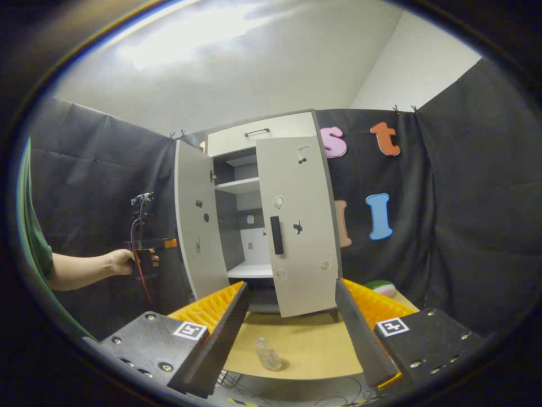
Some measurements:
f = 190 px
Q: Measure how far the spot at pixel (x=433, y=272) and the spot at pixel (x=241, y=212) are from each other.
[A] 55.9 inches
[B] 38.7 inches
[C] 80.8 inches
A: A
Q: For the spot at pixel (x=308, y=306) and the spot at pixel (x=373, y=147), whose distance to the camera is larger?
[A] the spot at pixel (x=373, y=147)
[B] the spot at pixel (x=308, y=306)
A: A
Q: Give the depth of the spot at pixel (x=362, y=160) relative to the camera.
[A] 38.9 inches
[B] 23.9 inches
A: A
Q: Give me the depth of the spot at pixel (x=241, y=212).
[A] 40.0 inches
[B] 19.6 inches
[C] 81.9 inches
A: A
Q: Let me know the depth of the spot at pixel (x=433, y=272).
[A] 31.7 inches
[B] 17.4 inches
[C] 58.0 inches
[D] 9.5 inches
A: A
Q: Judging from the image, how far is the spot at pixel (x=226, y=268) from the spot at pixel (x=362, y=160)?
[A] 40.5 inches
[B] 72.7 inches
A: A
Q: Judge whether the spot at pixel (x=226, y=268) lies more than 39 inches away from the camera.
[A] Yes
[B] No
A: B
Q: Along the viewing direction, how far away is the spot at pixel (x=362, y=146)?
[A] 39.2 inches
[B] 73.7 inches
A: A
